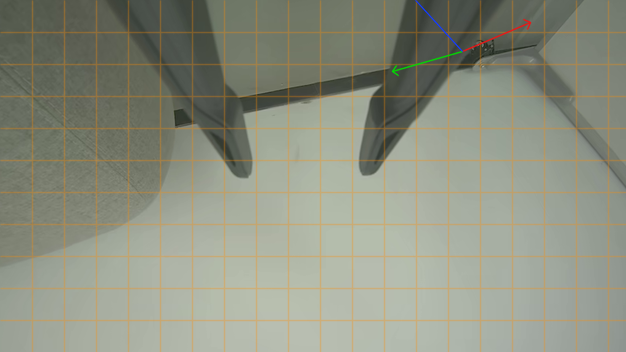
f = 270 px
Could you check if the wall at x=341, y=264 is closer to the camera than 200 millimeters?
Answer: no
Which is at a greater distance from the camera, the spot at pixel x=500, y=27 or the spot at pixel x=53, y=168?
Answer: spot at pixel x=500, y=27
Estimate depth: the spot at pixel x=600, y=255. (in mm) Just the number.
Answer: 547
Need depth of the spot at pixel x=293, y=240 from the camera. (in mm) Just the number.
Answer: 515
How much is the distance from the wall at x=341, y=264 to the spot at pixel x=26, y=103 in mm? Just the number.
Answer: 454
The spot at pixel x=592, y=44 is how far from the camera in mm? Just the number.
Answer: 606
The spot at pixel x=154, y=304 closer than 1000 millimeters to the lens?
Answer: yes
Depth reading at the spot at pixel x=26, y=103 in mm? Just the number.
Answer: 163
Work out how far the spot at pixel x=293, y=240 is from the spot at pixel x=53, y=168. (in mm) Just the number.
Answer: 370
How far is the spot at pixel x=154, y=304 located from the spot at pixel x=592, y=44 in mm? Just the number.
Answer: 1075
